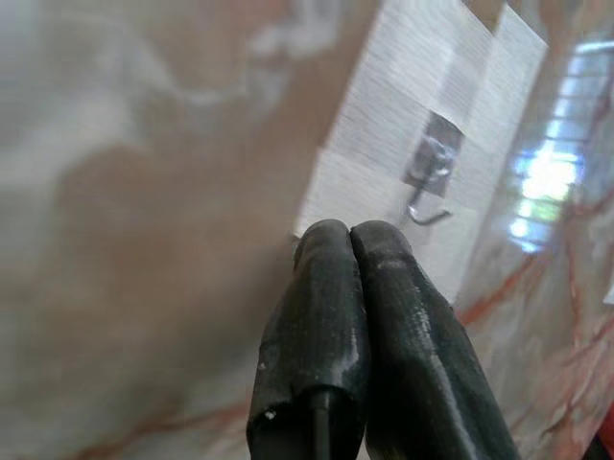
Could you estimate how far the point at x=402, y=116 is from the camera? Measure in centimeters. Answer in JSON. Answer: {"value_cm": 12.8}
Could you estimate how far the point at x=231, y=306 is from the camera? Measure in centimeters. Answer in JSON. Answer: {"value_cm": 11.3}
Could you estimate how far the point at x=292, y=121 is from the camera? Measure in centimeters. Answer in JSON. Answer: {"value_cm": 10.7}
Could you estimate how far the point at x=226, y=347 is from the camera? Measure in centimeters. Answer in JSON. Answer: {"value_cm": 11.6}
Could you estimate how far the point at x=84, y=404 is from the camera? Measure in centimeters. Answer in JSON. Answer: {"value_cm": 9.6}
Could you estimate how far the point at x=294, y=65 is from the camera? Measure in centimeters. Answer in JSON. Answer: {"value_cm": 10.1}
